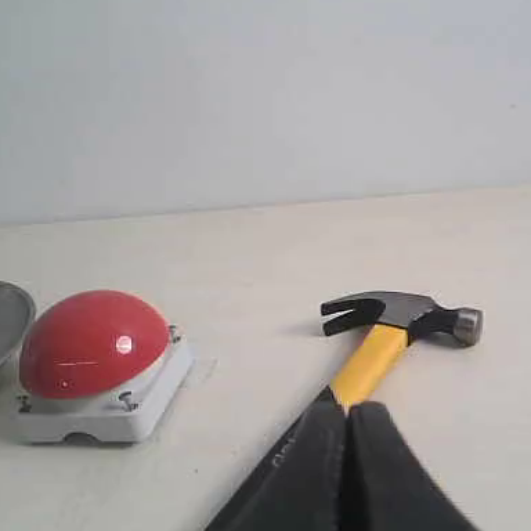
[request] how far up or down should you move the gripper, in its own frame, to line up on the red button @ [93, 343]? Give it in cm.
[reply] down by 11.4 cm
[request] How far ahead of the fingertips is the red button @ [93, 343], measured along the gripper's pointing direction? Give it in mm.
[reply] roughly 270 mm
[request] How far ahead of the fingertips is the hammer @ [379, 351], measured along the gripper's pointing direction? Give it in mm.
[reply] roughly 287 mm
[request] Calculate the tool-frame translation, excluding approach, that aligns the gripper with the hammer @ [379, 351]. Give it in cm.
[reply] right by 2.7 cm; down by 13.0 cm
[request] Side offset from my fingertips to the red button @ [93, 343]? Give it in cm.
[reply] left by 14.6 cm
